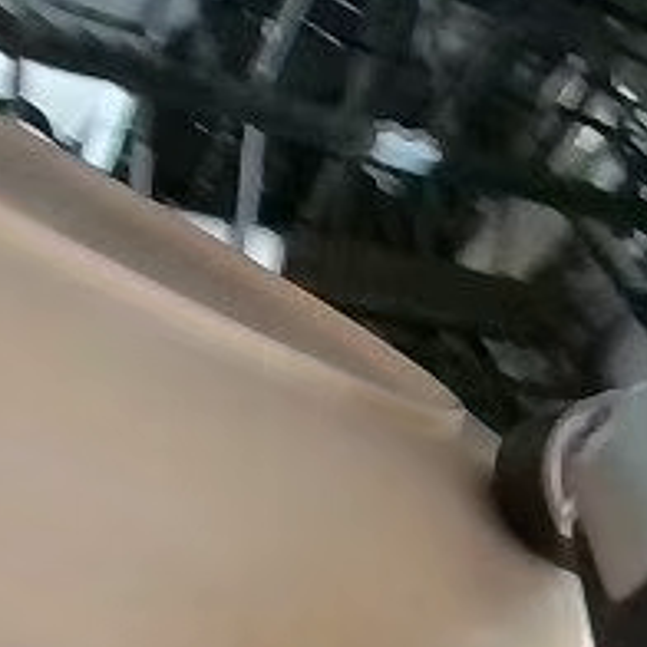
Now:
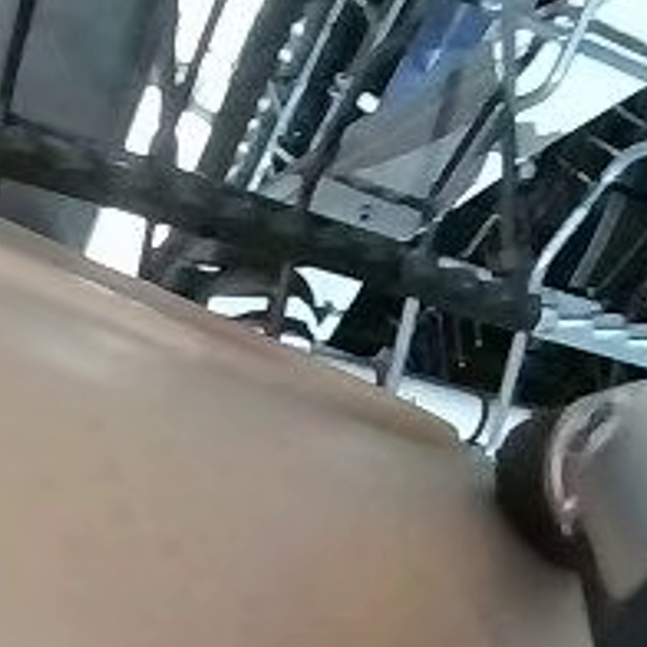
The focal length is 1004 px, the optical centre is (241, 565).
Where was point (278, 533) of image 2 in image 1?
out of view
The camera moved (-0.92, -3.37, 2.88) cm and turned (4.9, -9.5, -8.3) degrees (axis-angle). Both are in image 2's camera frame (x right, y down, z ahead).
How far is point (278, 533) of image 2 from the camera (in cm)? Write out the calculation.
Match in image 1: out of view, so can't triangulate
Estimated depth ~ 8.5 cm
